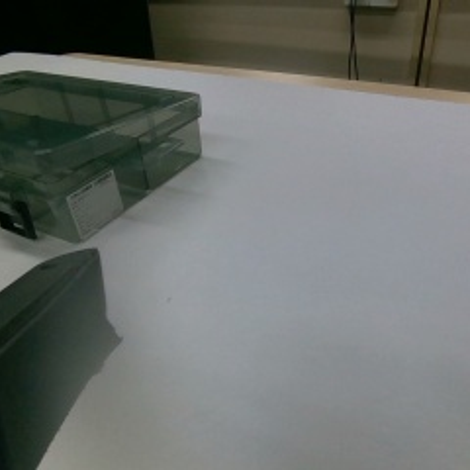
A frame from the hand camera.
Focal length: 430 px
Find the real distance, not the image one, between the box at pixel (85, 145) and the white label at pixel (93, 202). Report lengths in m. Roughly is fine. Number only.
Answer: 0.03
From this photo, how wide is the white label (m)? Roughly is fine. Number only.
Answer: 0.03
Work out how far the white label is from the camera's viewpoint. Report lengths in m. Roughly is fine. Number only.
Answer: 0.24
